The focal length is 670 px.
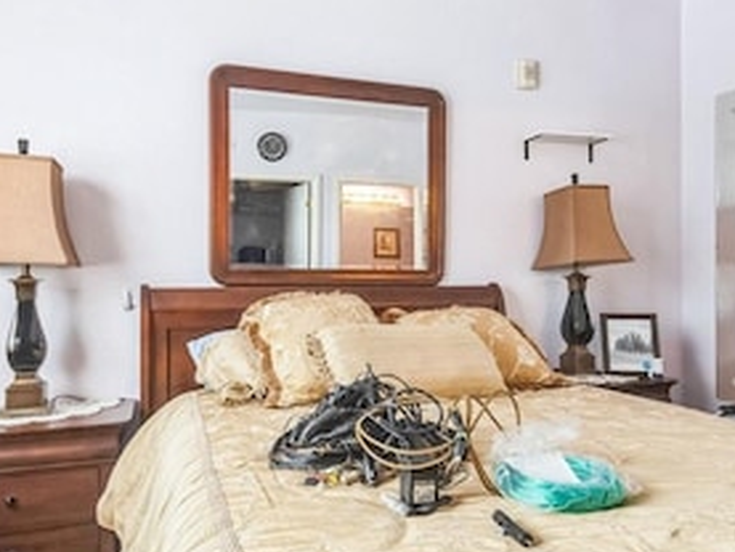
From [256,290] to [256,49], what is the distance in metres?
0.95

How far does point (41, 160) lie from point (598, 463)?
75.5 inches

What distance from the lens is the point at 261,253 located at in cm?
267

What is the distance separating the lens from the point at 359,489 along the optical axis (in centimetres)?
122

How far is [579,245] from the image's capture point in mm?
2842

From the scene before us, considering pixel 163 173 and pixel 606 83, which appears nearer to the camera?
pixel 163 173

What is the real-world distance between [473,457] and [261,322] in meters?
1.24

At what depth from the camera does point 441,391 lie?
206 centimetres

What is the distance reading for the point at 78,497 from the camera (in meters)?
2.06

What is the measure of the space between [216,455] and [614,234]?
2.07 metres

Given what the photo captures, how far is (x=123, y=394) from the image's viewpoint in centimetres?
251

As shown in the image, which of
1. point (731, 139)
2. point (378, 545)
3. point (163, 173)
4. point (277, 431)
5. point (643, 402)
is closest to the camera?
point (378, 545)

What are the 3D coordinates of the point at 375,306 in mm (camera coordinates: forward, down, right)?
(2778, 134, 37)

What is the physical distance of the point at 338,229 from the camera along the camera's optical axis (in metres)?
2.78

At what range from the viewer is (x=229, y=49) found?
2675mm

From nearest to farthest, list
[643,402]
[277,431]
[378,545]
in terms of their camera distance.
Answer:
1. [378,545]
2. [277,431]
3. [643,402]

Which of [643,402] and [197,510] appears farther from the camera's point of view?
[643,402]

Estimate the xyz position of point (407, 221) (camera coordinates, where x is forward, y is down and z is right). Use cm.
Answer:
(288, -22, 17)

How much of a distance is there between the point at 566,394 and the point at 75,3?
2241mm

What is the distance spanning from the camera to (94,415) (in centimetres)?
218

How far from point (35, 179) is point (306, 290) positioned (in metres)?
1.03

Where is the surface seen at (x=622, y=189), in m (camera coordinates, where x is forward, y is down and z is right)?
(3.30, -0.41, 1.25)

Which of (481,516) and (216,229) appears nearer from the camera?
(481,516)
